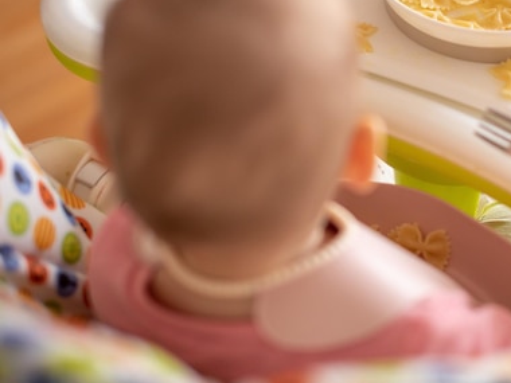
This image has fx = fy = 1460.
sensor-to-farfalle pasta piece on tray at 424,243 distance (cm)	84.1
